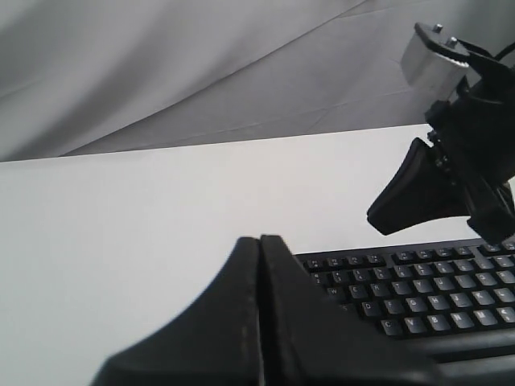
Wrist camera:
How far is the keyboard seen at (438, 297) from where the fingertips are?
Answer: The keyboard is 11.0 inches away.
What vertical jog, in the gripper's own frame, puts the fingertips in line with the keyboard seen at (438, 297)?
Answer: You'd move 5.7 inches down.
